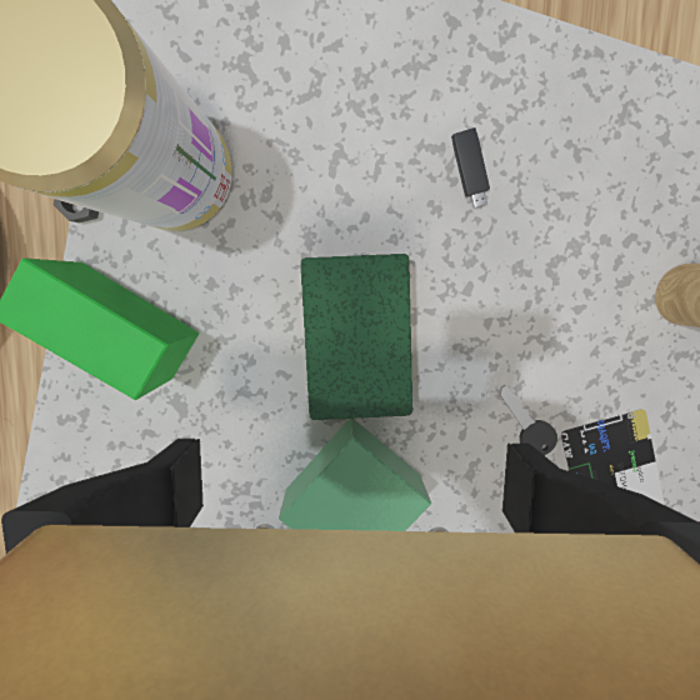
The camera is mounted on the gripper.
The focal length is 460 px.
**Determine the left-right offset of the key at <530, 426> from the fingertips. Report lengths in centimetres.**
10.8 cm to the right.

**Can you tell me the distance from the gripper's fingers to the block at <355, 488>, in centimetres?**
10.6 cm.

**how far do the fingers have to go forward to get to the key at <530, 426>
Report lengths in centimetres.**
13.1 cm.

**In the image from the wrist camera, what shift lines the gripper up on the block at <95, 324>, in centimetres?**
12.2 cm to the left; 3.8 cm up.

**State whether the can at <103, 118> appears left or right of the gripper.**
Left.

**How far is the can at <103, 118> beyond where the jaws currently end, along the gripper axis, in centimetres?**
1.2 cm.

